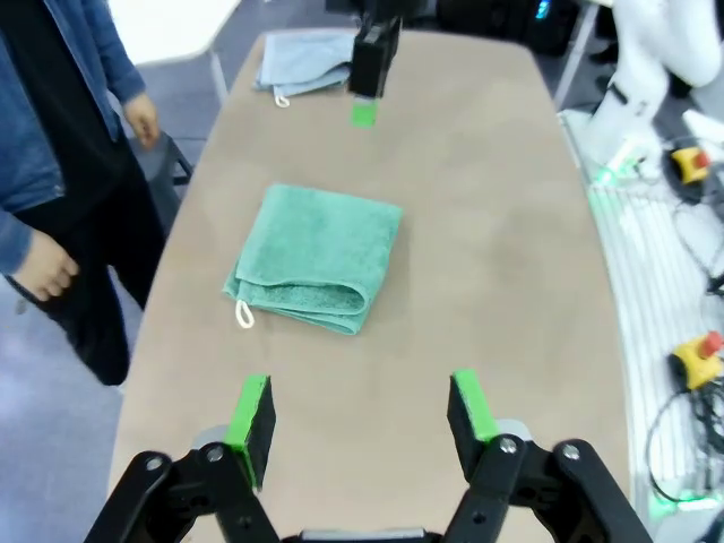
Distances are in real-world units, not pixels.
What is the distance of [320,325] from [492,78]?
576mm

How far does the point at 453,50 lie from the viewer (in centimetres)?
74.1

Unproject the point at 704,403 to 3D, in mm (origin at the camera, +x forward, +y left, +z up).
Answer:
(499, -586, -212)

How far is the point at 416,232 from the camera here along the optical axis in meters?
0.519

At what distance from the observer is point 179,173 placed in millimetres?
1613

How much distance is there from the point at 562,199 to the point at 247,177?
1.527 ft

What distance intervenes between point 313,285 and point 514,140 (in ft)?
1.322

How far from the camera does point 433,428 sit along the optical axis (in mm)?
403

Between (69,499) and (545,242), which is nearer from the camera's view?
(545,242)

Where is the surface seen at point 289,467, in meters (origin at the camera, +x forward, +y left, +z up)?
(0.384, 0.073, -0.192)

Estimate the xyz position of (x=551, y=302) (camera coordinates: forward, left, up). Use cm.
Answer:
(47.2, -23.6, -2.9)

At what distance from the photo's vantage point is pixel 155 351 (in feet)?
1.453

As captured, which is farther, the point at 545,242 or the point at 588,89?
the point at 588,89

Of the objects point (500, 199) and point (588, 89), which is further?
point (588, 89)

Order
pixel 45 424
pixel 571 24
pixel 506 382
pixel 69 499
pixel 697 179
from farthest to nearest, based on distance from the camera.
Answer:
pixel 571 24, pixel 45 424, pixel 69 499, pixel 697 179, pixel 506 382

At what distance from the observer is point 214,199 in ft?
1.802

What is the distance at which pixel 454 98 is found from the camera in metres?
0.657

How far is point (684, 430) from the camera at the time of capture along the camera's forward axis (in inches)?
20.03

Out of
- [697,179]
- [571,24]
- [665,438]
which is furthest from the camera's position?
[571,24]

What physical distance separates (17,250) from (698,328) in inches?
44.01

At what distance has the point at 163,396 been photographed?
41.6cm

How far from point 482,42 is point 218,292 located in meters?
0.744

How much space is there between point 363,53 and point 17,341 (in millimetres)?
1899
